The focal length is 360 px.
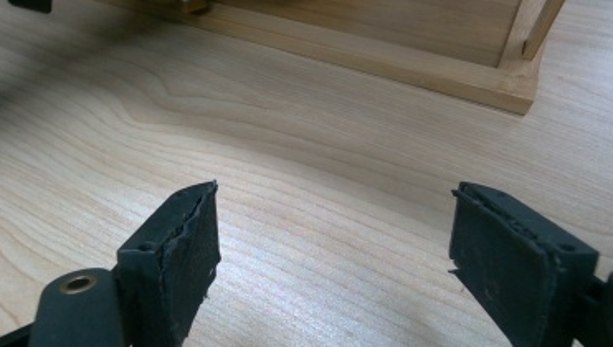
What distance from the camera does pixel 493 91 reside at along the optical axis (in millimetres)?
180

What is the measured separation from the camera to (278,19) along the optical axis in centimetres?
23.2

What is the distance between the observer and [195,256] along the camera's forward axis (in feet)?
0.26

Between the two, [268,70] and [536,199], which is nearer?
[536,199]

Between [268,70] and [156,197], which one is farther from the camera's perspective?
[268,70]

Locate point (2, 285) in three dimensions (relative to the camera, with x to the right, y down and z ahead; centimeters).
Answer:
(-11.7, 4.3, 13.5)

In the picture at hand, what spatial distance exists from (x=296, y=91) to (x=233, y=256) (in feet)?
0.34

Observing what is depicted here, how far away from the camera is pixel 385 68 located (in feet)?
0.66

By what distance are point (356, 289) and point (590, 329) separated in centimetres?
7.5

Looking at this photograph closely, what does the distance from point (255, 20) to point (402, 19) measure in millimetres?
95

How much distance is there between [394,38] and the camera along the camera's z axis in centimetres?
22.1

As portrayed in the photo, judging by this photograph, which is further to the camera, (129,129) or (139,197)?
(129,129)

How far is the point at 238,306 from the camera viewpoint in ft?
0.41

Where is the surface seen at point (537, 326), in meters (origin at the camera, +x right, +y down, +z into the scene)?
(0.043, 0.028, 0.065)

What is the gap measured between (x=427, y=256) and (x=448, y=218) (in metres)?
0.02

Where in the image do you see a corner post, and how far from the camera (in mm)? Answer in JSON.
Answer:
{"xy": [546, 15], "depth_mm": 181}

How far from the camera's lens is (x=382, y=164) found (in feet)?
0.54

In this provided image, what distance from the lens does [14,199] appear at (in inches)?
6.35
